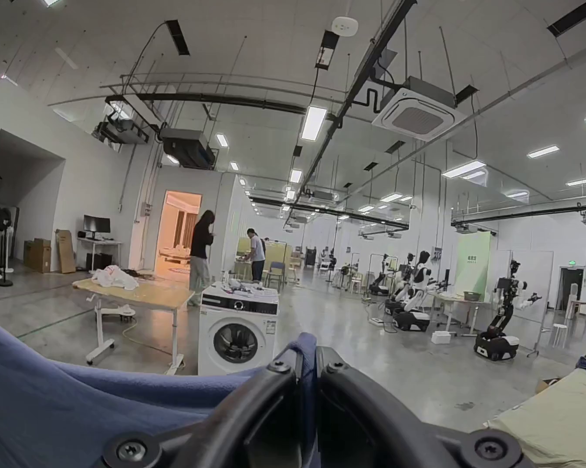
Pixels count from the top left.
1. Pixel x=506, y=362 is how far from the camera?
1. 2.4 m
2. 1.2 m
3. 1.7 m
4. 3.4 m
1
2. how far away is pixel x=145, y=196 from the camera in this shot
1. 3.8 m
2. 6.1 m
2
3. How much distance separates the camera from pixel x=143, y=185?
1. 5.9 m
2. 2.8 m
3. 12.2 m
1
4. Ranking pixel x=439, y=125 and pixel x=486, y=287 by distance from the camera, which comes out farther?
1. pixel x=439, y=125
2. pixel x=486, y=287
2
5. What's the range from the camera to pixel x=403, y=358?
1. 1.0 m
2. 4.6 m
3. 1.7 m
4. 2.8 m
4
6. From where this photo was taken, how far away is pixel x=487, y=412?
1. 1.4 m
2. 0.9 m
1
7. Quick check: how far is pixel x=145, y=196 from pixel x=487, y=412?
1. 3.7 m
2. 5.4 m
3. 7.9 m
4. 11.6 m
3
